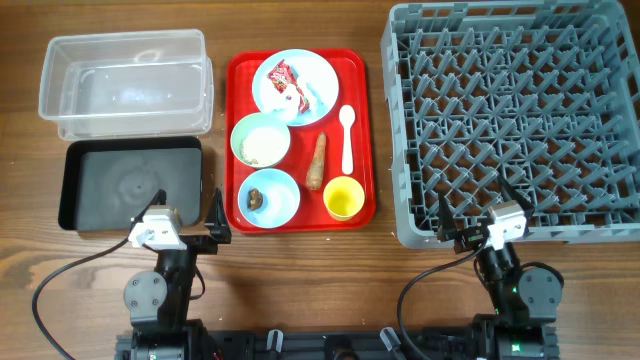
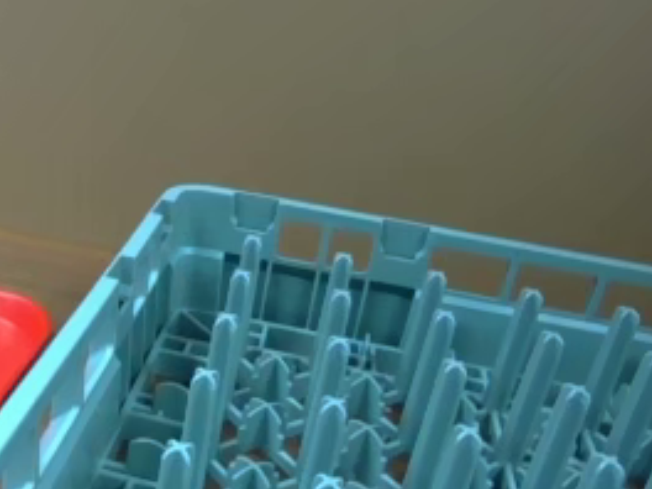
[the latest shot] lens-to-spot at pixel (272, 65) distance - 57.5 cm
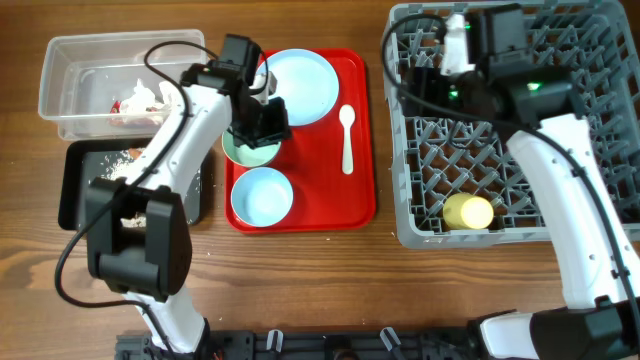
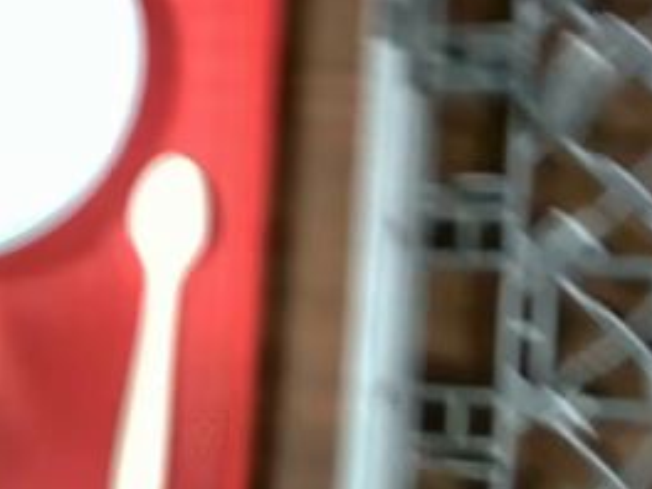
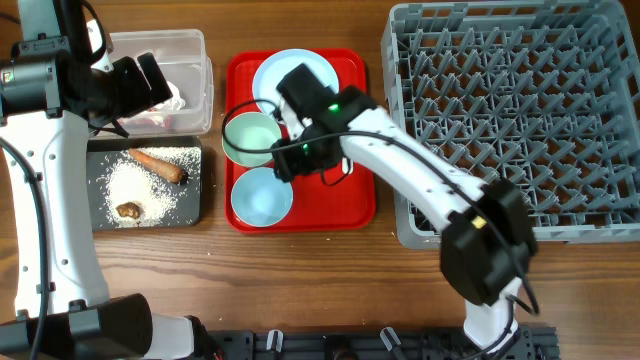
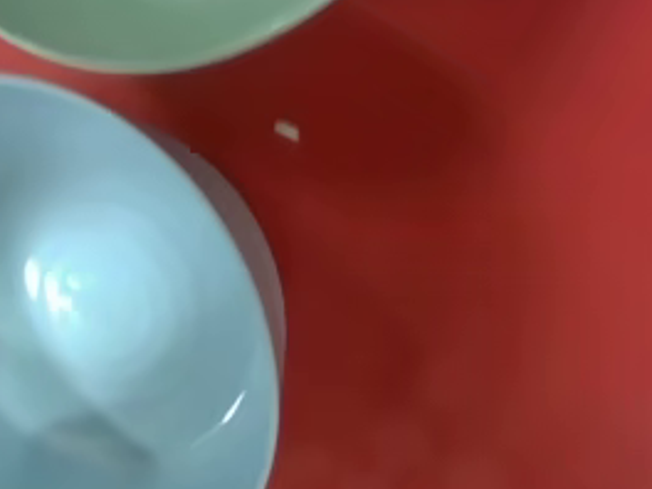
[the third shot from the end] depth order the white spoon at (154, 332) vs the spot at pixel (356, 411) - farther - the white spoon at (154, 332)
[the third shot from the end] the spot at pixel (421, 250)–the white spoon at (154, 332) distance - 11.8 cm
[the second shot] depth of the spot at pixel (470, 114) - 58.1 cm
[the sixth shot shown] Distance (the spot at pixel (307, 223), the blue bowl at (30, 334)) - 8.5 cm
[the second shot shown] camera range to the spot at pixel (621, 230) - 60.6 cm
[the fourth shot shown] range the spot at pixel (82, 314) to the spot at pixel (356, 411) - 14.8 cm
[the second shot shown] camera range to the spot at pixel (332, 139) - 59.1 cm
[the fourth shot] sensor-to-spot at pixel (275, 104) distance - 34.9 cm
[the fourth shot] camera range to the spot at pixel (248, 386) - 32.7 cm
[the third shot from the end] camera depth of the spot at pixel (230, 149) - 35.5 cm
